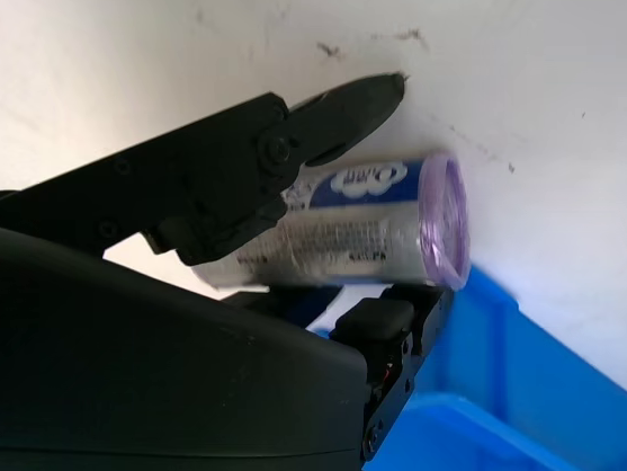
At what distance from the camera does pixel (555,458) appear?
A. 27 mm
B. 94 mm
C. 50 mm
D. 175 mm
D
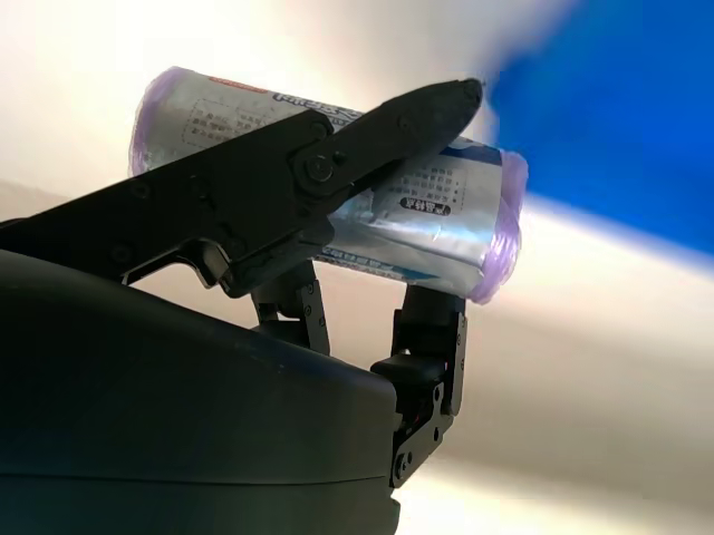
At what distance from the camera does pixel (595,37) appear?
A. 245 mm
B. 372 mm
A
